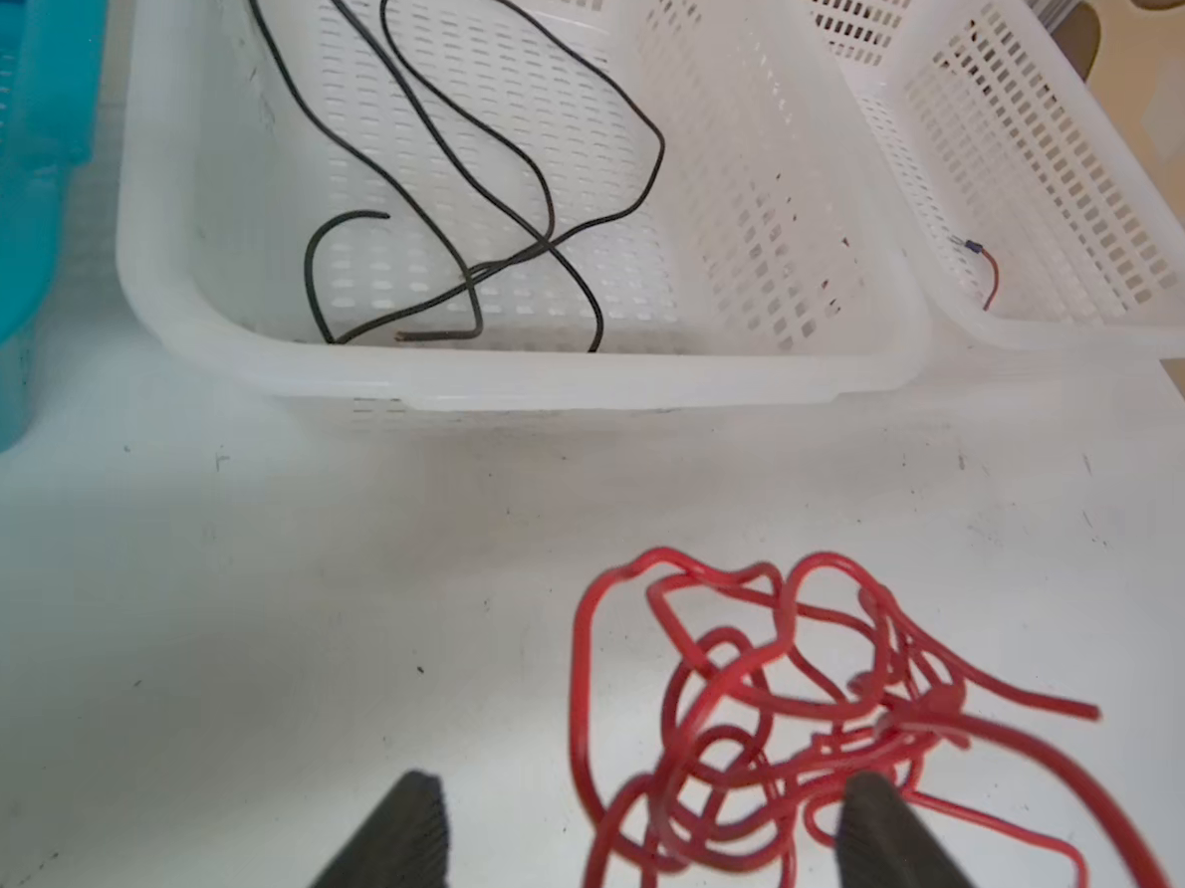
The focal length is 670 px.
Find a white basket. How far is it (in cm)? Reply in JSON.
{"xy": [757, 290], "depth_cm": 33.1}
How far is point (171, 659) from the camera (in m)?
0.211
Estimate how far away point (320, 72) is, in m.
0.331
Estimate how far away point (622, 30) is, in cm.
43.2
